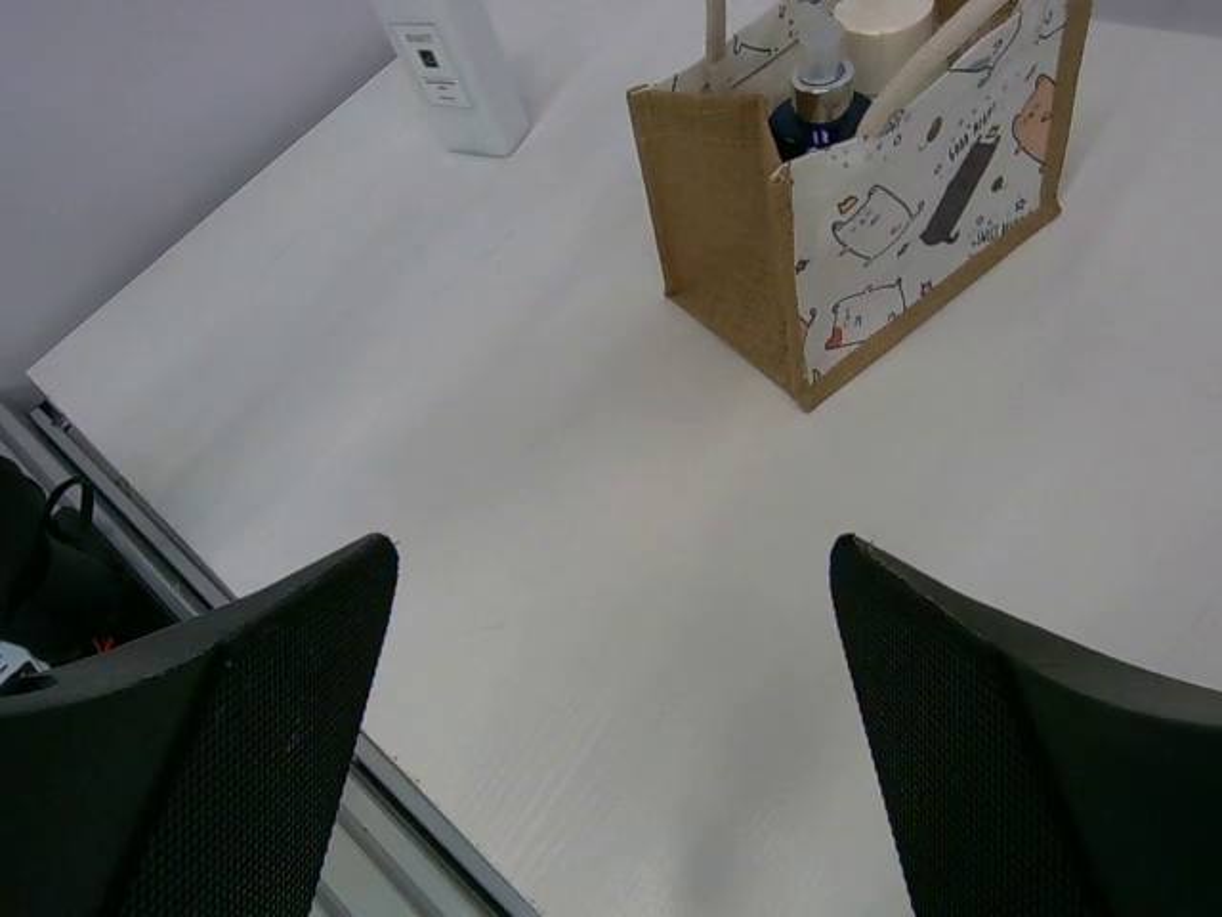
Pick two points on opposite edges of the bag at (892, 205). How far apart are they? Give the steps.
True span ~ 25.3 cm
Edge pixels: (650, 205), (1058, 205)
Apparent span = 1058 - 650 = 408 px
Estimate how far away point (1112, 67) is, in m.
0.52
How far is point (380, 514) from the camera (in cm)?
47.2
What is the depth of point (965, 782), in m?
0.09
